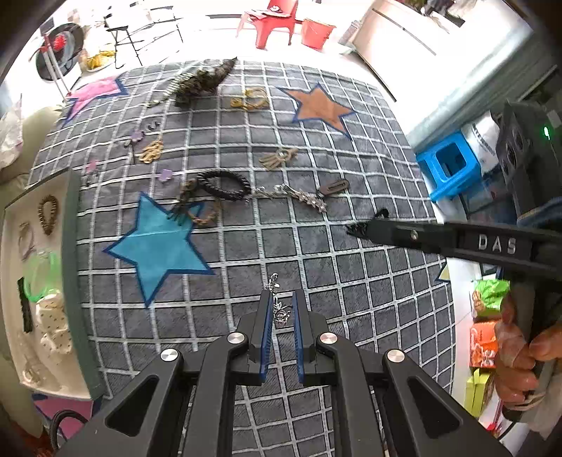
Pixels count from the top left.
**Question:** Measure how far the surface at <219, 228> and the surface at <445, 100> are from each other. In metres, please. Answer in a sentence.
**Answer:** Measured in 3D, the distance from the surface at <219, 228> to the surface at <445, 100> is 1.351 metres.

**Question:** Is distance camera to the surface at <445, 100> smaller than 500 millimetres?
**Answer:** Nope

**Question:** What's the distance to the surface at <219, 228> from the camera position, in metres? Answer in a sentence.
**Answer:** The distance from the camera to the surface at <219, 228> is 0.235 metres.

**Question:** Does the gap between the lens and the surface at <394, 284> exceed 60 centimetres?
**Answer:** Nope

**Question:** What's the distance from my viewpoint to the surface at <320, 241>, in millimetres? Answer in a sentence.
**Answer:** From the lens, the surface at <320, 241> is about 260 millimetres away.

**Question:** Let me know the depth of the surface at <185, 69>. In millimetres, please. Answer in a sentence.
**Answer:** The surface at <185, 69> appears at a camera distance of 299 millimetres.

